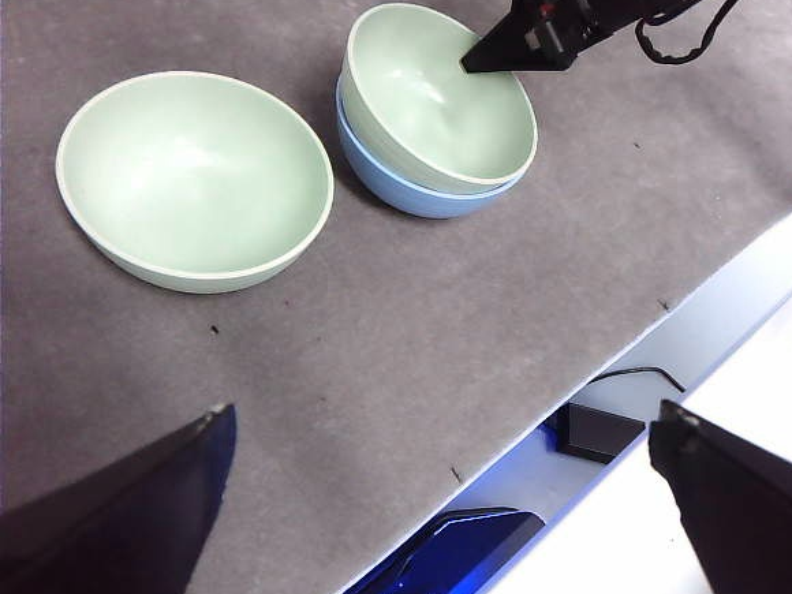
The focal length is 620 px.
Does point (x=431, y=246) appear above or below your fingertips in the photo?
Above.
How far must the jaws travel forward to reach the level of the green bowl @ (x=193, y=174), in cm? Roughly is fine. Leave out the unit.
28
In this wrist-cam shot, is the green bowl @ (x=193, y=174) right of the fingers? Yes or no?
No.
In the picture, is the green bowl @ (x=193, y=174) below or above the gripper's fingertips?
Above.
